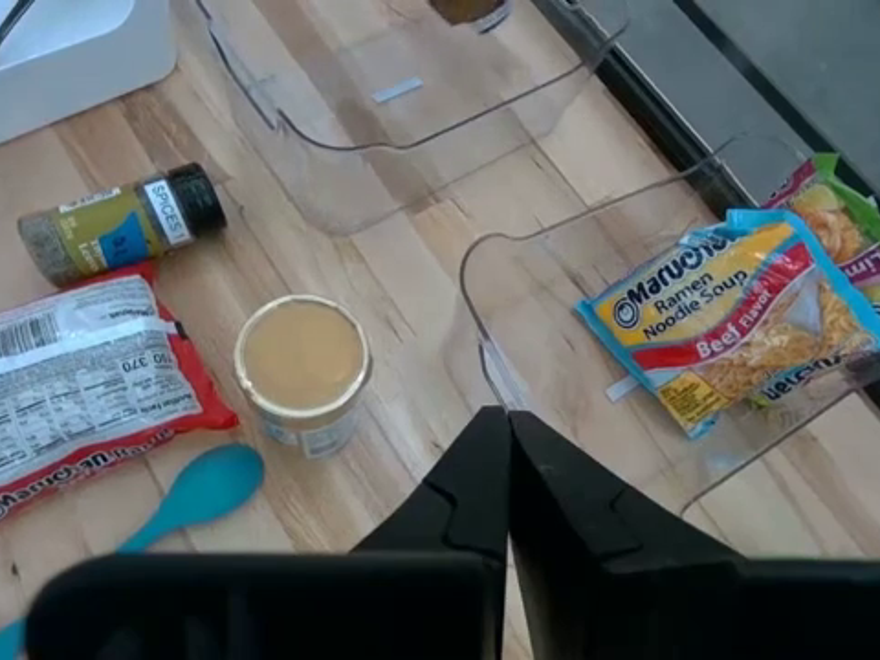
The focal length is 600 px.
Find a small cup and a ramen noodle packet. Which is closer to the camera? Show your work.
Small cup: at (316, 428), depth: about 27.3 cm
Ramen noodle packet: at (739, 308), depth: about 34.8 cm
Depths: 27.3 < 34.8
Closer to the camera: small cup
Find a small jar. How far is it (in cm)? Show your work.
Location: (125, 226)
Endpoints: (111, 190), (134, 263)
Apparent size = sqrt((134 - 111)^2 + (263 - 190)^2) = 77 px
Physical size: about 4.4 cm
Distance = focal length * physical size / apparent size = 600 * 4.4 / 77 = 34.3 cm
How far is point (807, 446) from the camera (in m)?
0.427
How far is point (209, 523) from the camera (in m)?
0.330
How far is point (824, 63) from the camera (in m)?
2.064
